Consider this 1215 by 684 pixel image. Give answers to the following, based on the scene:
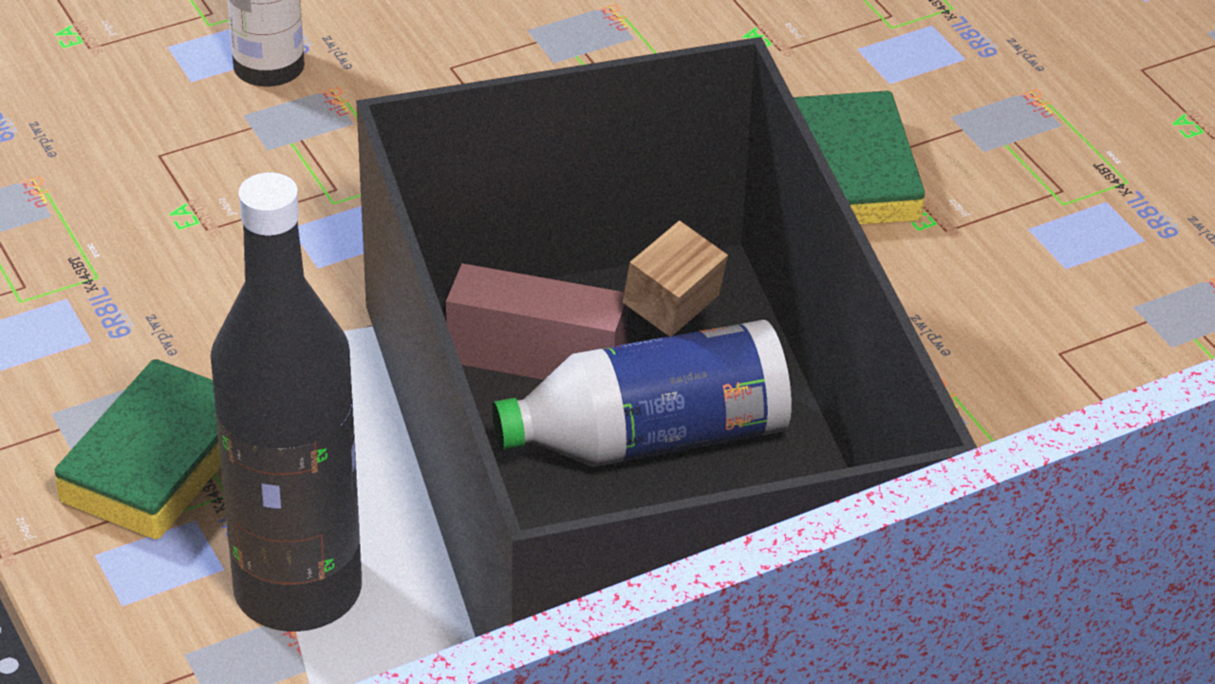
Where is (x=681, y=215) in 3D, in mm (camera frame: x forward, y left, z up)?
(1935, -48, 83)

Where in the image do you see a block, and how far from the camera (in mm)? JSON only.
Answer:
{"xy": [674, 278], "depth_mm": 1788}

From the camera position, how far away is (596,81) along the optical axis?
1839 millimetres

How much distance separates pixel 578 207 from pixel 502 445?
197 mm

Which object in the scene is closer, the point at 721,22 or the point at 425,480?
the point at 425,480

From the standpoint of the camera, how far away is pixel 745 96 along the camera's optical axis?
188.2 cm

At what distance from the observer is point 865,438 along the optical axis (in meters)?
1.772

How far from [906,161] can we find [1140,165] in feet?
0.561

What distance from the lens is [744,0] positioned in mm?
2173

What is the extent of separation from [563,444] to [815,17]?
1.684 feet

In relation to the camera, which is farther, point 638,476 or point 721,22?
point 721,22

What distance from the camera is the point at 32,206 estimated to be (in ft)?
6.519

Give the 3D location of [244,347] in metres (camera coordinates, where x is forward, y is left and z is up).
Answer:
(1.583, 0.194, -0.003)

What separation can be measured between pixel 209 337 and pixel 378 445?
0.486 feet

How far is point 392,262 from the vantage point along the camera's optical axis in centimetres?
177.5

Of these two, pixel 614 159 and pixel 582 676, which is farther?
pixel 614 159

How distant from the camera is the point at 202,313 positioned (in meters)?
1.913

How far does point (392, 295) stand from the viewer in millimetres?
1799
